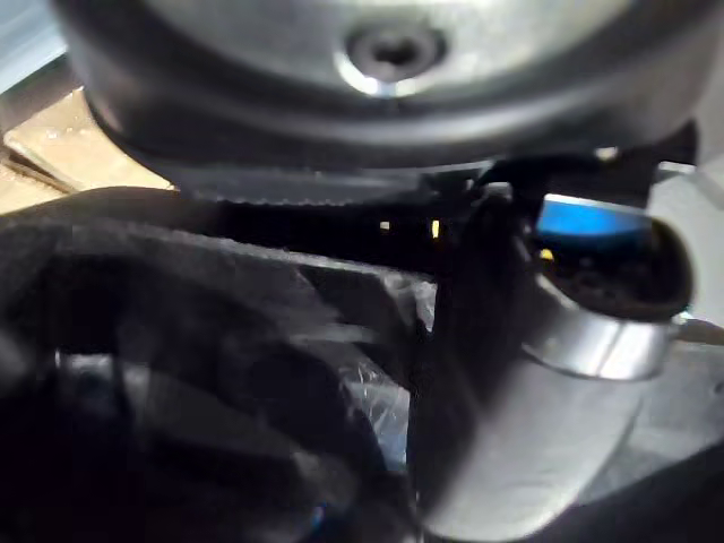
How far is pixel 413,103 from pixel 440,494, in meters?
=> 0.077 m.
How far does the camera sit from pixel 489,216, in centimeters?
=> 5.6 cm.
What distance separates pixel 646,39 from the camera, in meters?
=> 0.036 m.
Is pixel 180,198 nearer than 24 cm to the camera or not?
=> Yep.
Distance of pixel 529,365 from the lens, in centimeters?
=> 4.7 cm.
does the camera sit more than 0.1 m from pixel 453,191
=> Nope.
